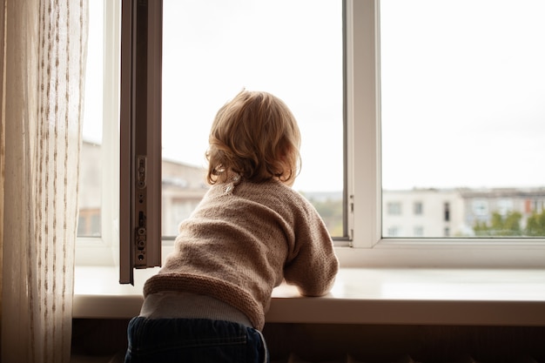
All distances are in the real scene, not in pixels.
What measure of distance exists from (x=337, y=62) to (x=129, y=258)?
840mm

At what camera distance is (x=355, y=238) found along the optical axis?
143 centimetres

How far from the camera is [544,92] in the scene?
1.46 m

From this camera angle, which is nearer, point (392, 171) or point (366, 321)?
point (366, 321)

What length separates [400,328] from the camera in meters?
1.21

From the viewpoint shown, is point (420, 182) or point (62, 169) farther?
point (420, 182)

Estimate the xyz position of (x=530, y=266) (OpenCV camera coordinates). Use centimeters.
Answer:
(73, 24, 141)

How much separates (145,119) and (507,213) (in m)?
1.07

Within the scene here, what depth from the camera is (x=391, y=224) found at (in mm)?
1462

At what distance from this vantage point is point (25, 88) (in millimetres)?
1081

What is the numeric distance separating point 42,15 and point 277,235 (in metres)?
0.69

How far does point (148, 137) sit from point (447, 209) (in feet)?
2.98

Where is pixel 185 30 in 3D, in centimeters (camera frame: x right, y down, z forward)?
(-26, -45, 150)

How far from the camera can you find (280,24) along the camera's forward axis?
1494 millimetres

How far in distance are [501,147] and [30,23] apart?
4.17ft

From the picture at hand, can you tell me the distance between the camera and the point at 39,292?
107cm

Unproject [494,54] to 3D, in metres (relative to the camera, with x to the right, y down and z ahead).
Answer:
(0.65, -0.37, 1.46)

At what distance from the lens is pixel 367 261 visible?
1.43 metres

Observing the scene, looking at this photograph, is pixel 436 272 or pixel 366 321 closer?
pixel 366 321

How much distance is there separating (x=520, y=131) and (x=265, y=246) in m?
0.90

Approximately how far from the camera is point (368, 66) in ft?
4.63
